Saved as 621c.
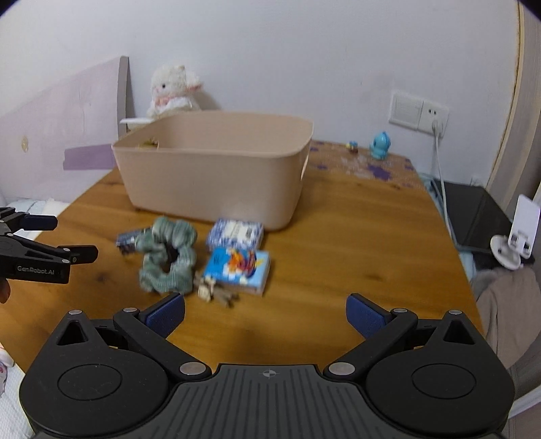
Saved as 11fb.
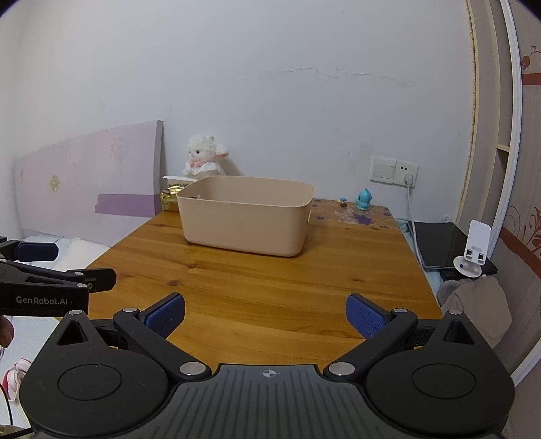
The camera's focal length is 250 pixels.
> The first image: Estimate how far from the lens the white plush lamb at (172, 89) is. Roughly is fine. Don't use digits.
fifty-three centimetres
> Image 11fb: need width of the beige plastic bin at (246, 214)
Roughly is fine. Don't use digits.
twenty-eight centimetres
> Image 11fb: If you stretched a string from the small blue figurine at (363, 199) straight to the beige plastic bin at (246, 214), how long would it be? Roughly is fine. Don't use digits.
forty-seven centimetres
